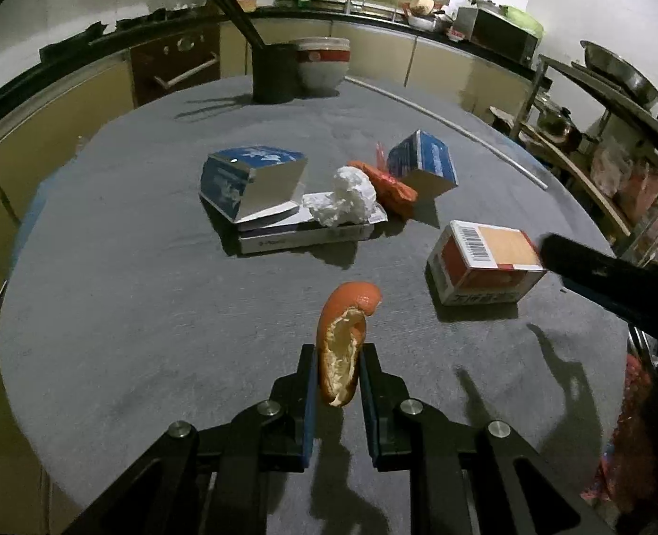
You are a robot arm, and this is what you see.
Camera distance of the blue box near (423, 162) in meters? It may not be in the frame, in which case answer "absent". 0.242 m
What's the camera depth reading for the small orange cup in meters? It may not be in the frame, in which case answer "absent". absent
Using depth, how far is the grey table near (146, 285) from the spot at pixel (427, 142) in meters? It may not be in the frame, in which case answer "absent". 0.282 m
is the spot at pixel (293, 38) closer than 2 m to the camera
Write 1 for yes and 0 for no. 1
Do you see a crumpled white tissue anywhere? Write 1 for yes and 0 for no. 1
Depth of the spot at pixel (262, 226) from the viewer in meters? 0.210 m
